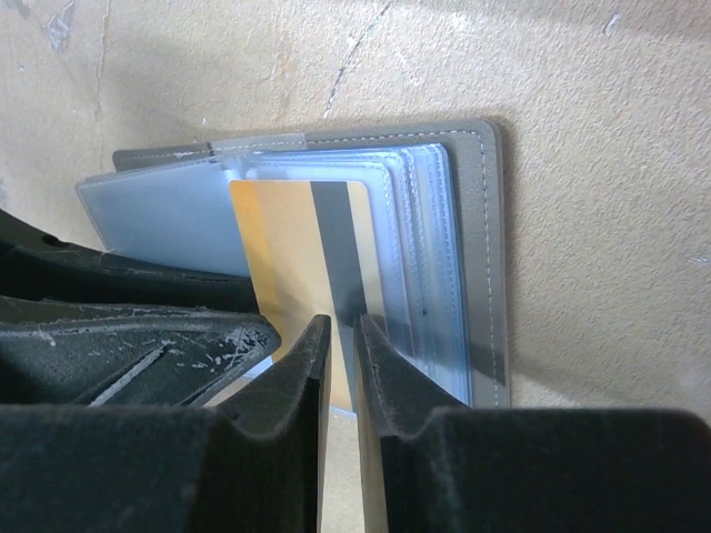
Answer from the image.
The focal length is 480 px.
Prompt: Judging by depth only, is pixel x=54, y=161 nearer to the viewer than pixel x=248, y=166?
Options: No | Yes
Response: No

Prompt: what is distance of pixel x=676, y=384 to the camera
Options: 12 centimetres | 18 centimetres
Response: 12 centimetres

Prompt: More than 31 centimetres between the camera and pixel x=57, y=244?
Options: Yes | No
Response: No

Prompt: Estimate the distance between the camera and pixel x=7, y=318.
Options: 32 centimetres | 13 centimetres | 20 centimetres | 8 centimetres
Response: 13 centimetres

Prompt: Is the separation between pixel x=446, y=313 and the camera under 8 centimetres?
Options: Yes | No
Response: No

